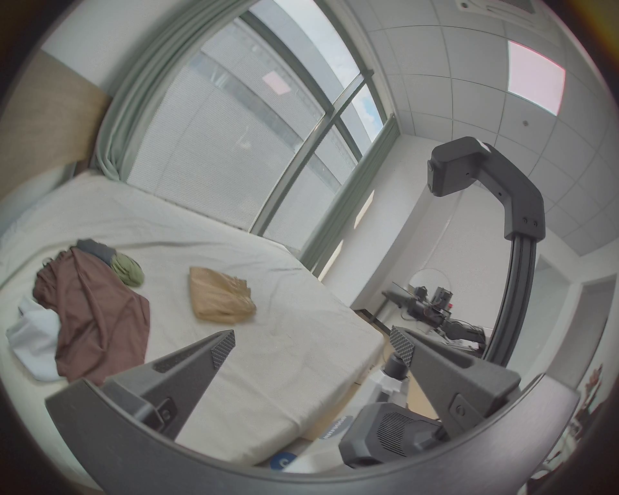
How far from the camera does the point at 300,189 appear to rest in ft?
6.01

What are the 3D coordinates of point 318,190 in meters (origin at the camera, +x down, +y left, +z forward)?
(-0.697, -0.106, 1.995)

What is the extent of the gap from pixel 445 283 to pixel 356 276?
1424mm

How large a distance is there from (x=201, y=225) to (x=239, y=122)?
93.3 cm

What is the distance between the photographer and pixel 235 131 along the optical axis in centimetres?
118.4

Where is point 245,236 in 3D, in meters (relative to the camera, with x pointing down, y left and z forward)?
(-0.099, 0.586, 1.467)

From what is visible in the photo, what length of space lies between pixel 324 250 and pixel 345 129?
1.65m

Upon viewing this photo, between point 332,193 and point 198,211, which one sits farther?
point 332,193

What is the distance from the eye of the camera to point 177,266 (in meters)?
0.55

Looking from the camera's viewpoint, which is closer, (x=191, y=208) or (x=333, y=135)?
(x=191, y=208)

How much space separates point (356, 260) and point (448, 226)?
1671 mm

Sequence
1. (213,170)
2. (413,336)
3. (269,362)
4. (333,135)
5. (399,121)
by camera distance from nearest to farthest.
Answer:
1. (413,336)
2. (269,362)
3. (213,170)
4. (333,135)
5. (399,121)

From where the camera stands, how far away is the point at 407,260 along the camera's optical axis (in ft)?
8.05

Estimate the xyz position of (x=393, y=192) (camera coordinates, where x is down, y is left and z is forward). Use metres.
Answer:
(-0.770, -1.194, 2.148)

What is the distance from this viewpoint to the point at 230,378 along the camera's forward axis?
0.33m

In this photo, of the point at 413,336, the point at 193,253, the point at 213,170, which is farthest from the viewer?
the point at 213,170

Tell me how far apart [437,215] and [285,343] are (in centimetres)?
294.2

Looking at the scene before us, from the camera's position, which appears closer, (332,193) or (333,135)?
(333,135)

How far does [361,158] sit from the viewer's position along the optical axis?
2130mm

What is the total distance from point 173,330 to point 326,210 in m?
2.08

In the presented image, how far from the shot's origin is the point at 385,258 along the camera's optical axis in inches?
83.92

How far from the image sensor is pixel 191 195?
1207mm

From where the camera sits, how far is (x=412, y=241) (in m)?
2.46
